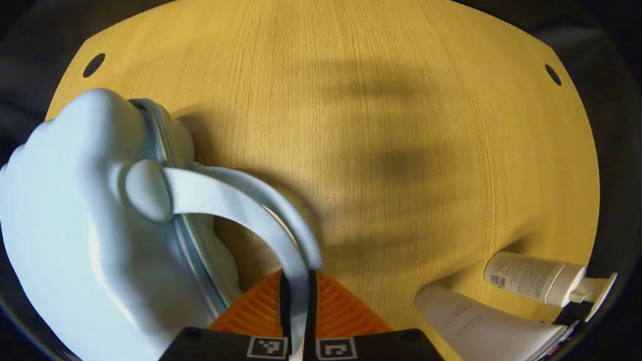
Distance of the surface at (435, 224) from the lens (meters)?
0.183
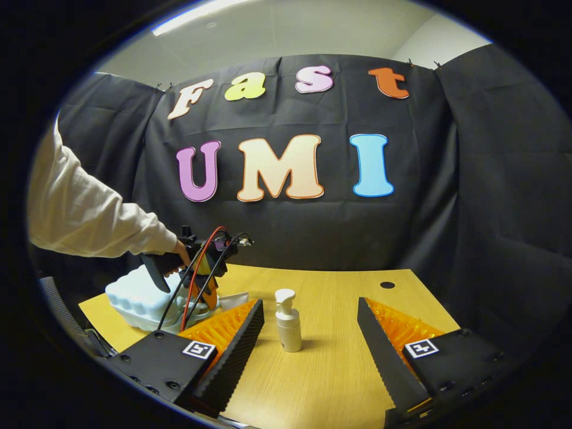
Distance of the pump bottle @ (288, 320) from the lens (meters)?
0.299
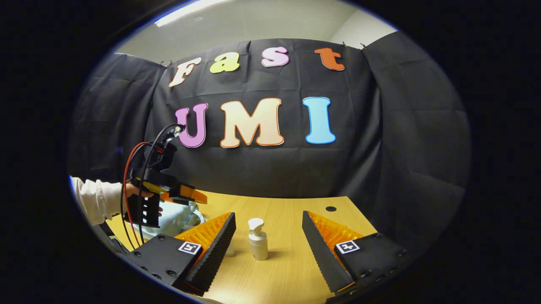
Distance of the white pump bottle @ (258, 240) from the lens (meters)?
0.271
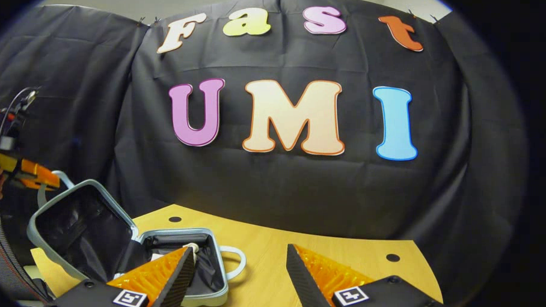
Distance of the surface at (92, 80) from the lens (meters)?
0.646
